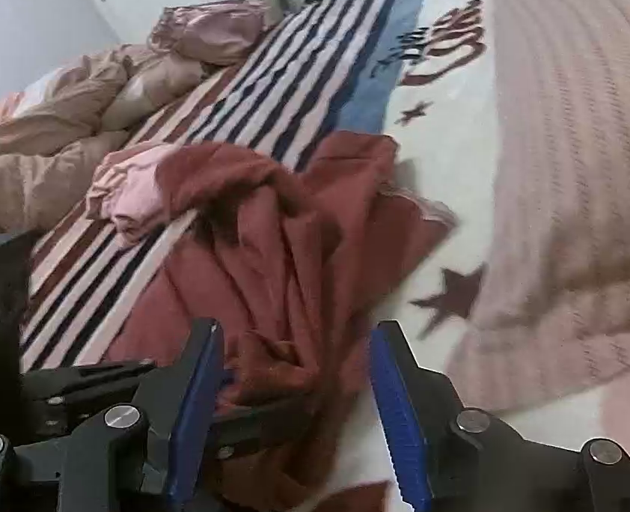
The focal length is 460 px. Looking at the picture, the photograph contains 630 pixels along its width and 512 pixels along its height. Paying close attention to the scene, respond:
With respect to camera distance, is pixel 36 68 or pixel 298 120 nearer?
pixel 298 120

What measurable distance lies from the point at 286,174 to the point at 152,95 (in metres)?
0.987

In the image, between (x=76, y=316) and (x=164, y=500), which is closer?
(x=164, y=500)

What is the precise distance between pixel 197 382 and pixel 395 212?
0.226 metres

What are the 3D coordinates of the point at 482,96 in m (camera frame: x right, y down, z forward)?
(0.147, -0.135, 0.363)

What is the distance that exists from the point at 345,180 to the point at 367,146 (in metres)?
0.041

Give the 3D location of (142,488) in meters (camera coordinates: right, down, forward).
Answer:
(-0.028, 0.040, 0.067)

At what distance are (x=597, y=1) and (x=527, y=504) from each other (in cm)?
26.2

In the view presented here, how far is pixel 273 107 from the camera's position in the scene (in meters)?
0.675

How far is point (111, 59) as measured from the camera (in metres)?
1.116

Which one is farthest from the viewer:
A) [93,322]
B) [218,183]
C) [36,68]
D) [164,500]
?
[36,68]

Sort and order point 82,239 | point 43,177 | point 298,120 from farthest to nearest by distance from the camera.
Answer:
1. point 43,177
2. point 82,239
3. point 298,120

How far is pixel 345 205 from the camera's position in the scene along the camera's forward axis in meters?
0.296

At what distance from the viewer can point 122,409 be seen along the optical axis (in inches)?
3.18

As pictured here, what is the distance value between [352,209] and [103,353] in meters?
0.269

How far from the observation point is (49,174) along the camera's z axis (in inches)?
32.93

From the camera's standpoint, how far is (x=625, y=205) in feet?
0.471

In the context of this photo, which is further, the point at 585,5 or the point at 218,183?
the point at 218,183

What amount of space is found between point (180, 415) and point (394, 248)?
219 mm

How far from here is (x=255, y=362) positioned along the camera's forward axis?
0.226m

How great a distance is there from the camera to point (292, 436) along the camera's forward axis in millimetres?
189

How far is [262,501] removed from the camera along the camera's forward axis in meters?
0.191

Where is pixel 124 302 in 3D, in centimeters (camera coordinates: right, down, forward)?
(-19.3, 5.0, 44.1)
